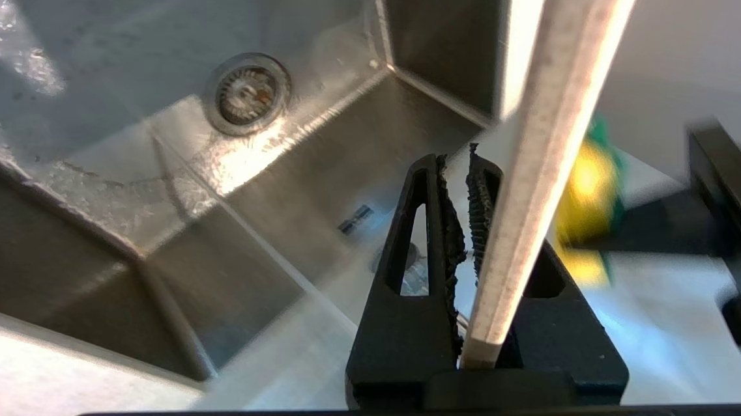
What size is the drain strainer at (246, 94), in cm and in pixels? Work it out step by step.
True size ≈ 11.0 cm
Edges: (206, 94), (289, 94)
Apparent size = 289 − 206 = 83 px
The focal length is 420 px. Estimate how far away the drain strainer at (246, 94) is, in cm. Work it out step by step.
Distance = focal length × true size ÷ apparent size = 420 × 11.0 ÷ 83 = 55.7 cm
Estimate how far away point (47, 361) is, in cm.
28.1
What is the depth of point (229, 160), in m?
0.57
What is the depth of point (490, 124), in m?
0.63
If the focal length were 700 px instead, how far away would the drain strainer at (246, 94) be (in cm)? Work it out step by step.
Distance = focal length × true size ÷ apparent size = 700 × 11.0 ÷ 83 = 92.8 cm
